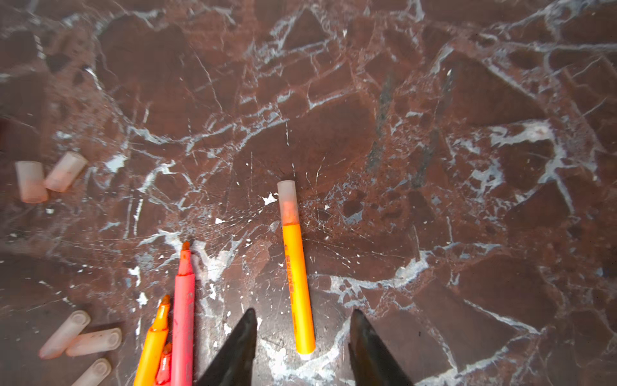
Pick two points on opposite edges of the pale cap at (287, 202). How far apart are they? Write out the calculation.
Real size ≈ 3.5 cm
Edge pixels: (285, 180), (290, 223)
Size in pixels = √((290 − 285)² + (223 − 180)²) = 43 px
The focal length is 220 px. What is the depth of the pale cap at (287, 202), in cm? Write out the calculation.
Distance from the camera = focal length × real size / size in pixels = 220 × 3.5 / 43 = 17.9 cm
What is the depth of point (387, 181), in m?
0.191
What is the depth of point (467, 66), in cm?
19.7
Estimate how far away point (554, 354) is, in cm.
16.7
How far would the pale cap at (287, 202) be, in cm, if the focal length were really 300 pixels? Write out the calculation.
Distance from the camera = focal length × real size / size in pixels = 300 × 3.5 / 43 = 24.4 cm
